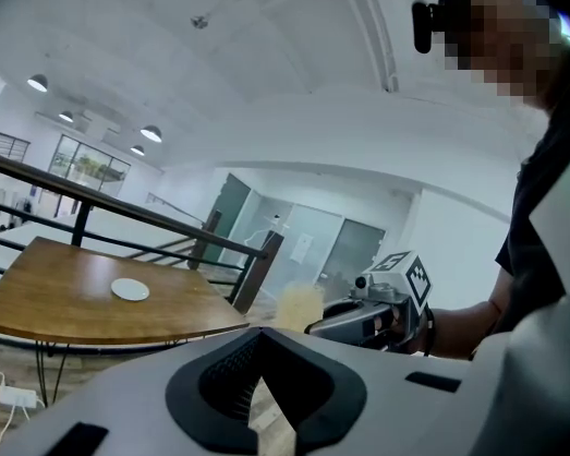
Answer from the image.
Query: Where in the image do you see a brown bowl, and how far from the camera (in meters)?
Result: This photo doesn't show any brown bowl.
Query: Where in the image do you see the plate, and how far from the camera (in meters)?
Result: (131, 290), 0.48 metres
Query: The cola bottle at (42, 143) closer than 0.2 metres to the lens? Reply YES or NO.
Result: I don't see any cola bottle in this image.
